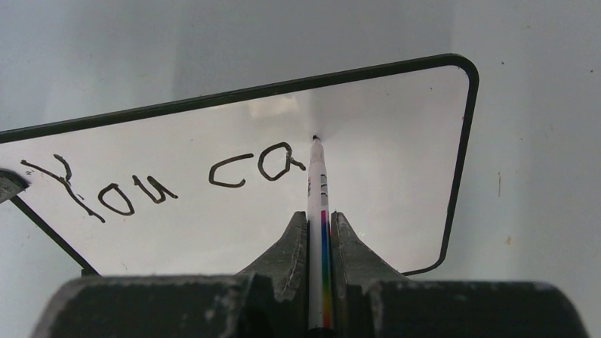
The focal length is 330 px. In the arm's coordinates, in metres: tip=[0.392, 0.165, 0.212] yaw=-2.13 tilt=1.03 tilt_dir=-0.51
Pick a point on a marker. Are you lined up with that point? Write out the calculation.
Marker: at (321, 334)
Spot straight below the gripper: (336, 223)
Gap right in the picture ≈ 0.005 m (measured in the arm's xy plane; from this camera angle, the point appears left of the landing spot)
Gap up in the picture ≈ -0.032 m
Picture right, in the arm's axes = (cos(yaw), sin(yaw)) = (cos(-2.13), sin(-2.13)) = (-0.531, -0.848)
Picture up, in the arm's axes = (-sin(yaw), cos(yaw)) = (0.848, -0.531)
Move = gap right × picture right + gap up × picture up = 0.005 × (-0.531, -0.848) + (-0.032) × (0.848, -0.531) = (-0.030, 0.013) m
New position = tip + move = (0.392, 0.165) + (-0.030, 0.013) = (0.362, 0.178) m
Distance to move = √((-0.030)² + 0.013²) = 0.033 m
Lined up (within 0.02 m)? 0.033 ≥ 0.02, so no
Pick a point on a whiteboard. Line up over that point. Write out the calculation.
Whiteboard: at (219, 146)
Spot straight below the gripper: (336, 223)
Gap right in the picture ≈ -0.064 m
Gap up in the picture ≈ 0.044 m
Picture right, in the arm's axes = (cos(yaw), sin(yaw)) = (cos(-2.13), sin(-2.13)) = (-0.531, -0.848)
Picture up, in the arm's axes = (-sin(yaw), cos(yaw)) = (0.848, -0.531)
Move = gap right × picture right + gap up × picture up = -0.064 × (-0.531, -0.848) + 0.044 × (0.848, -0.531) = (0.071, 0.031) m
New position = tip + move = (0.392, 0.165) + (0.071, 0.031) = (0.463, 0.196) m
Distance to move = √(0.071² + 0.031²) = 0.077 m
Lined up before the move (within 0.02 m)? 0.077 ≥ 0.02, so no
